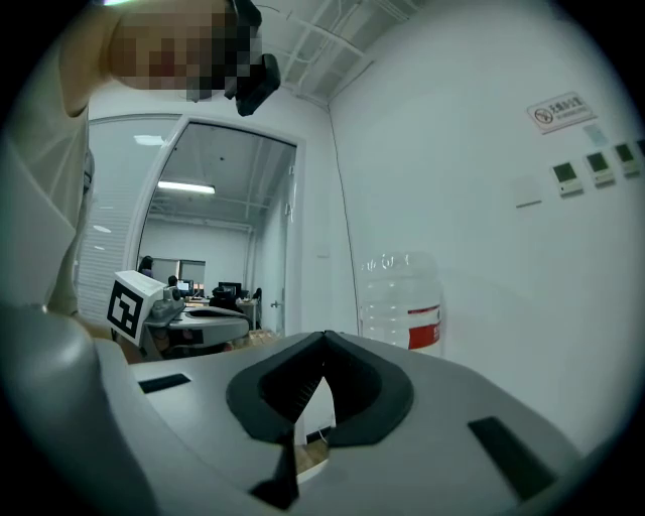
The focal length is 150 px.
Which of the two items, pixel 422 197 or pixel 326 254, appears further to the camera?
pixel 326 254

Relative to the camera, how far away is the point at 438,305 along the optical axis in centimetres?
35.1

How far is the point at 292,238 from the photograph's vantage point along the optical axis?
0.96m

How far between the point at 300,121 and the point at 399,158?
114.7 centimetres

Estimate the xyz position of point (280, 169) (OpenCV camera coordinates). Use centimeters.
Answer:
(-89.7, -186.2, 287.0)

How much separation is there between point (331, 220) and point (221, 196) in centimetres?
393.3

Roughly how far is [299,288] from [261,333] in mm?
1868

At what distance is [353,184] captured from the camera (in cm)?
89.9

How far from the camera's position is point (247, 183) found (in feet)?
11.01

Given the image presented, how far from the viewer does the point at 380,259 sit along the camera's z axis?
0.41 meters

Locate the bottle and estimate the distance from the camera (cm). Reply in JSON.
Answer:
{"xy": [406, 302], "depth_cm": 34.3}

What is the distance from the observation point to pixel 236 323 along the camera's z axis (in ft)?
0.56

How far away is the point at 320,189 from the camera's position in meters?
1.12

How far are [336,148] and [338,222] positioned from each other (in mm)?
682

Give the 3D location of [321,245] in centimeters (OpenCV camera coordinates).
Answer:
(-1.0, -9.1, 104.7)

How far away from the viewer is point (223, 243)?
3994mm

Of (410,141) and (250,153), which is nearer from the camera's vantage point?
(410,141)

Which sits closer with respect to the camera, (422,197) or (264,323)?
(422,197)
